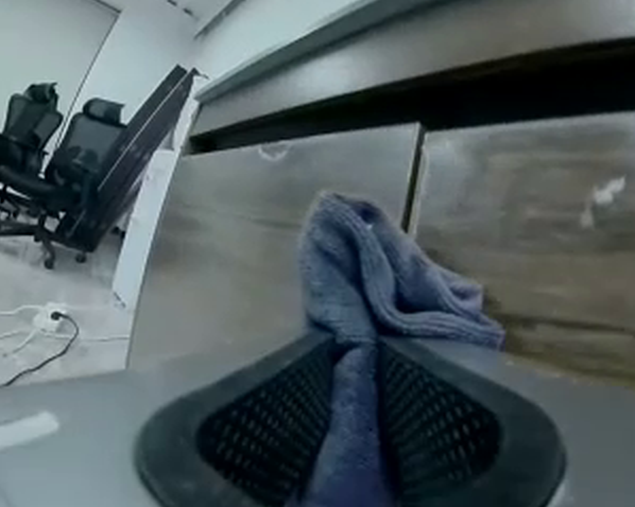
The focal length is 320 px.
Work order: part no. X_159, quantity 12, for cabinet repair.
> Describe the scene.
A gripper with dark, textured fingers holds a piece of knitted fabric in front of wooden panels. To the left is a room with office chairs, a pale floor and some cables.
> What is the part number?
X_159
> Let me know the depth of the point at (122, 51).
2704 millimeters.
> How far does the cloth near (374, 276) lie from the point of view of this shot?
106 millimeters.
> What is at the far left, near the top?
It is an office chair, with another one beside it.
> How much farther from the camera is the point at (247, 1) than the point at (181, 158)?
1860 millimeters.
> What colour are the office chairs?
Black
